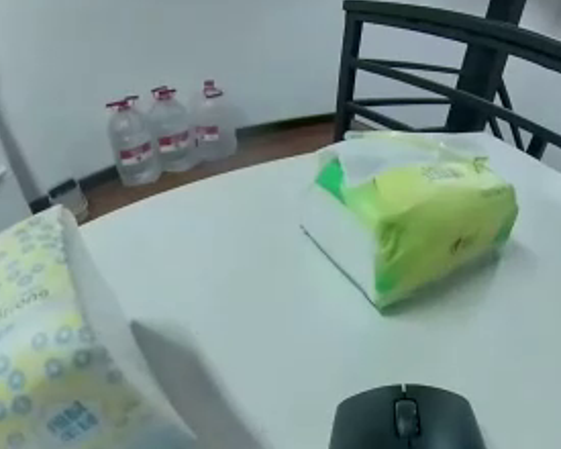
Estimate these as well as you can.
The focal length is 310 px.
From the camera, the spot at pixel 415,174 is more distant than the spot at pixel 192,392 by 40 millimeters.
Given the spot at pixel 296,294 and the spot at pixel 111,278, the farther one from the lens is the spot at pixel 111,278.
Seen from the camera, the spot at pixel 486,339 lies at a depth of 149 millimeters.
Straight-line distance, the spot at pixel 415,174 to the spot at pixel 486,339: 113 millimeters.
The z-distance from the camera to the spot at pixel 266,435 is 120 millimeters.
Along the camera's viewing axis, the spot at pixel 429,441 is 78 millimeters out.
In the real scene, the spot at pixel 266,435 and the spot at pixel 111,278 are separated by 159 millimeters, point to point.
